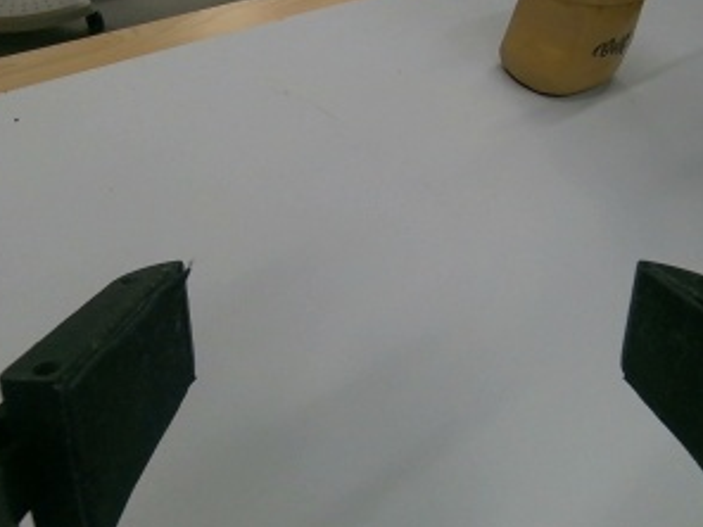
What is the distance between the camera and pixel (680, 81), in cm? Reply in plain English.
The range from the camera to pixel (680, 81) is 35.8 centimetres.
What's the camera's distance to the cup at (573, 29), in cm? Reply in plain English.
Relative to the camera, the cup at (573, 29) sits at a depth of 30.8 centimetres.
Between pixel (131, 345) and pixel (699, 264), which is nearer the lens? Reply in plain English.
In the depth comparison of pixel (699, 264) and pixel (131, 345), the closer one is pixel (131, 345).
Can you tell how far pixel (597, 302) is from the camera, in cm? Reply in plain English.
The range from the camera to pixel (597, 302) is 22.9 centimetres.
